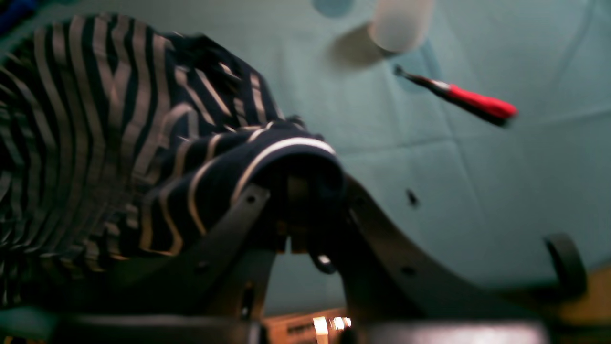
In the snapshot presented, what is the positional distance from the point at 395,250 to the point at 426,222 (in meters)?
0.266

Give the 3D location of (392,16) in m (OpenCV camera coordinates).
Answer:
(0.117, -0.215, 0.359)

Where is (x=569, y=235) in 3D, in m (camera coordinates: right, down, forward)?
(0.291, 0.070, 0.286)

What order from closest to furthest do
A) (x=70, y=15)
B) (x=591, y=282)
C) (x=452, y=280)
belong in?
(x=452, y=280) < (x=591, y=282) < (x=70, y=15)

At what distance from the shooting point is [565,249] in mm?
269

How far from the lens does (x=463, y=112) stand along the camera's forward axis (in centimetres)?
34.9

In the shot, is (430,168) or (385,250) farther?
(430,168)

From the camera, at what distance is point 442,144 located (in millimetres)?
335

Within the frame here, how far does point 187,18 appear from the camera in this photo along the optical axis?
431 millimetres

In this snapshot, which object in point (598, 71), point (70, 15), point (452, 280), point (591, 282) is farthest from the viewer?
point (70, 15)

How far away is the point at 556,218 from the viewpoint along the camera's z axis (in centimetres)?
29.5

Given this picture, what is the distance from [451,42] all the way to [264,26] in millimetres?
289

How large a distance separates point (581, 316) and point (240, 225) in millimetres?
371

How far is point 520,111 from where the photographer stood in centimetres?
34.5

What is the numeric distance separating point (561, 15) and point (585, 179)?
0.889 ft

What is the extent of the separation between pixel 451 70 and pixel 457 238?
238 mm

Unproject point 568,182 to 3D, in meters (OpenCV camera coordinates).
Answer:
(0.312, 0.012, 0.309)

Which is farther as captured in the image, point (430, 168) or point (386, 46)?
point (386, 46)

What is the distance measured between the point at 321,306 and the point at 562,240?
0.875ft

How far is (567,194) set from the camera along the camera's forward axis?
0.304 metres

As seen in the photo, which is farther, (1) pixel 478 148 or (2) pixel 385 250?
(1) pixel 478 148

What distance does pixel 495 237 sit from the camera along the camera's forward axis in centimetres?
29.0

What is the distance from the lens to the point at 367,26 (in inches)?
16.24
